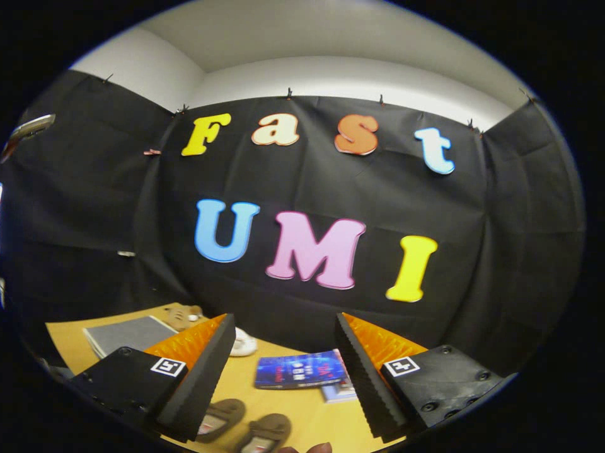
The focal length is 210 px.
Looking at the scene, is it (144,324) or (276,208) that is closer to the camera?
(144,324)

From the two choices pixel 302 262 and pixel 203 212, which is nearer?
pixel 302 262

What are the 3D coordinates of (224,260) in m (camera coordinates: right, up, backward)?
(-0.366, -0.183, -0.906)

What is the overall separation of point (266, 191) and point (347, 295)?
0.619 meters

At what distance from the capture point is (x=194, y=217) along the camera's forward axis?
96.9cm

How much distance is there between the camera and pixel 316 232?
2.747 ft

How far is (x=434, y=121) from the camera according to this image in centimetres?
76.5

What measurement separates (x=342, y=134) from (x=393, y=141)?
0.240m

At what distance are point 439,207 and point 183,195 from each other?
1.276 m

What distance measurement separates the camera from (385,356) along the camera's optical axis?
7.6 centimetres

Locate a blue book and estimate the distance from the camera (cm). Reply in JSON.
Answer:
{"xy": [299, 369], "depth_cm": 48.1}

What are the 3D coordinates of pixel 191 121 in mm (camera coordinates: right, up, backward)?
(-737, 839, -1083)

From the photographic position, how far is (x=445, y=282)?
0.711m

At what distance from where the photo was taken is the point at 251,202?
91.0 centimetres

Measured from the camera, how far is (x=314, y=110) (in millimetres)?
904

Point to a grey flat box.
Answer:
(128,334)

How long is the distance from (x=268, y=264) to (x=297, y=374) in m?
0.529

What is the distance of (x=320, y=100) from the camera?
2.951 feet

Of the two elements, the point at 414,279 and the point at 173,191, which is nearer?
the point at 414,279
